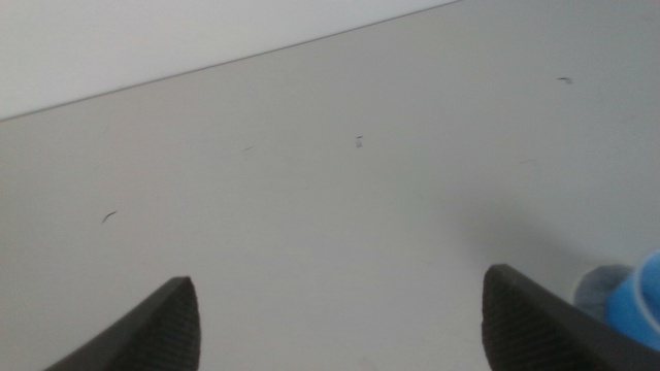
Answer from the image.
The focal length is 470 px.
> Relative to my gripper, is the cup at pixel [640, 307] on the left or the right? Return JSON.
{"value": "right"}
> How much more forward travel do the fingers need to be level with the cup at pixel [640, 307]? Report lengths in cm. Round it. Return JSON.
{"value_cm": 17}
